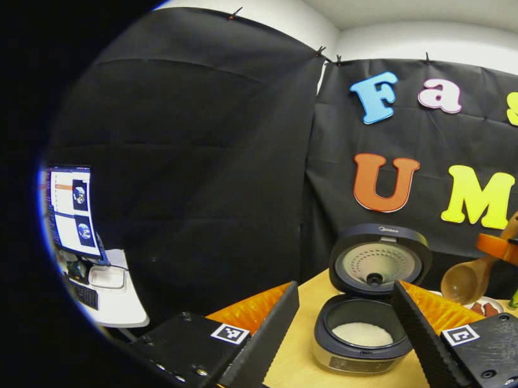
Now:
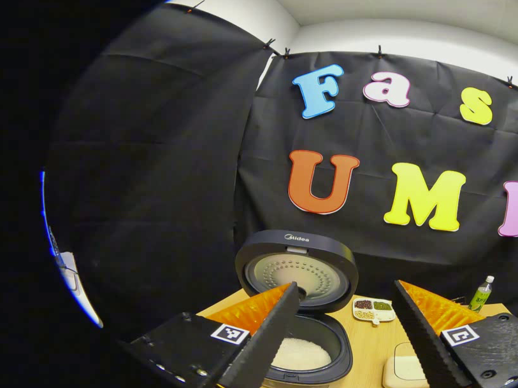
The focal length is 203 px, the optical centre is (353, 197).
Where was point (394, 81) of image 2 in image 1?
[445, 87]
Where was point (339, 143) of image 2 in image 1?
[400, 147]
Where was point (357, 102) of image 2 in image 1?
[413, 108]
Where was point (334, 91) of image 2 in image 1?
[391, 98]
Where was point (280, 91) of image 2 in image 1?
[339, 98]
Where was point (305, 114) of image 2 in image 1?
[366, 120]
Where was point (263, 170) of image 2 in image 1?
[329, 172]
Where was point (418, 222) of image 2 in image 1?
[472, 221]
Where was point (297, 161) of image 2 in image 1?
[362, 164]
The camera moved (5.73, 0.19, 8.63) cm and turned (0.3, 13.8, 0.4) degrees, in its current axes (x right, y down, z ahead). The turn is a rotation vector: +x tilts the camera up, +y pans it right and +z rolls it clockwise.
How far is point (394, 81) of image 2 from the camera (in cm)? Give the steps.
Match in image 1: (445, 87)
Lens distortion: too large to triangulate
Estimated depth: about 82.3 cm
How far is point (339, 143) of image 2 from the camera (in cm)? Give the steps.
Match in image 1: (400, 147)
Lens distortion: too large to triangulate
Estimated depth: about 86.1 cm
